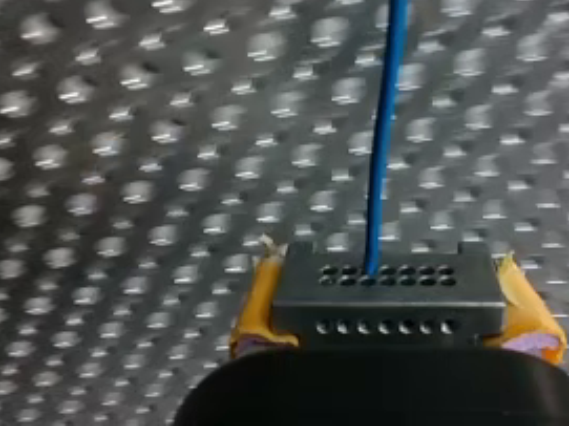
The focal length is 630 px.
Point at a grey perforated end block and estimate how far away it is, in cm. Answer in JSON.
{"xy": [431, 299], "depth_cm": 10.7}
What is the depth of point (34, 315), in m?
0.25
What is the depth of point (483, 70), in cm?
19.9
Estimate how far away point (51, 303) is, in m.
0.24
